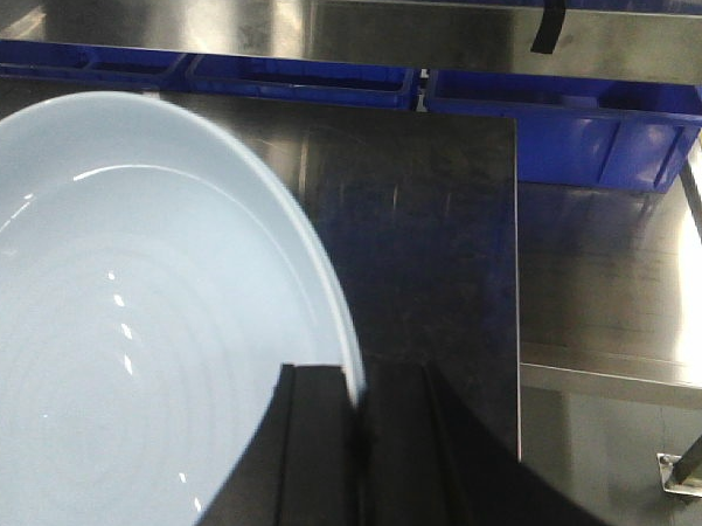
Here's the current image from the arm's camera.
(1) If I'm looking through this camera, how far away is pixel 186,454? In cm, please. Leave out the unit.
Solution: 15.3
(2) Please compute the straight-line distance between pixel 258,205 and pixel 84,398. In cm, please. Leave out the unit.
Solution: 7.4
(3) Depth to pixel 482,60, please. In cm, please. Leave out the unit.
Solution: 49.4
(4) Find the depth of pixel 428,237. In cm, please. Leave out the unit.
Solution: 43.1
